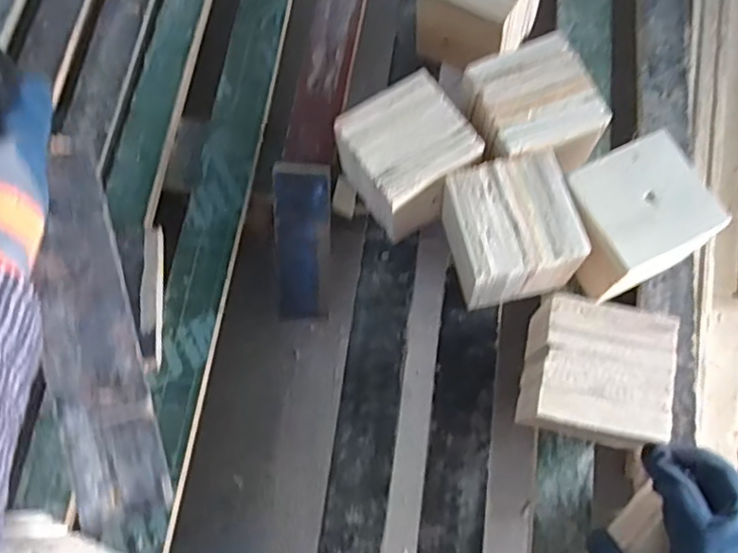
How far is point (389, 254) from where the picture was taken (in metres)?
0.573

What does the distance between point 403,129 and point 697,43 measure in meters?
0.424

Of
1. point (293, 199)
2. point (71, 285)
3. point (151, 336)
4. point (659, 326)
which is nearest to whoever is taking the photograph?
point (71, 285)

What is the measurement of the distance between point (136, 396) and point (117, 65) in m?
0.407

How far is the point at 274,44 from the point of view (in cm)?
65.7

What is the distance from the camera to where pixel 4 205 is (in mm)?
333

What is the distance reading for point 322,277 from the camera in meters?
0.635

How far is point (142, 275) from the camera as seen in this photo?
564 mm

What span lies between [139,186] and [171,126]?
7.3 centimetres

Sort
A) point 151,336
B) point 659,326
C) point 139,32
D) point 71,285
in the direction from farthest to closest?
1. point 139,32
2. point 151,336
3. point 659,326
4. point 71,285

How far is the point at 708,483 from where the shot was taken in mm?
403

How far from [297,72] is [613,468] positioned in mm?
522

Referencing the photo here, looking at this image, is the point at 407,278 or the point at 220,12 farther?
the point at 220,12

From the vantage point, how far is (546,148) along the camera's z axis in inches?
19.63

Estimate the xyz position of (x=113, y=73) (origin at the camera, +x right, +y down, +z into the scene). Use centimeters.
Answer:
(-27.2, -21.6, 64.9)

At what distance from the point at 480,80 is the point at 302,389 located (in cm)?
36.3

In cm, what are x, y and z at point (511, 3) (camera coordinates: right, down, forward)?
(12.7, -24.4, 54.5)

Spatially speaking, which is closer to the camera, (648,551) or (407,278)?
(648,551)

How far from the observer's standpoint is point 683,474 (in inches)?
16.10

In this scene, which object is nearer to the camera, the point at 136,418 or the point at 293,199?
the point at 136,418

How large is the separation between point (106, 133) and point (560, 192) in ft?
1.481

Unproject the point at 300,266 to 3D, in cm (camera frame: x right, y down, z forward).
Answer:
(-7.0, -1.0, 62.4)

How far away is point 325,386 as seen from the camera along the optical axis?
66.0 cm
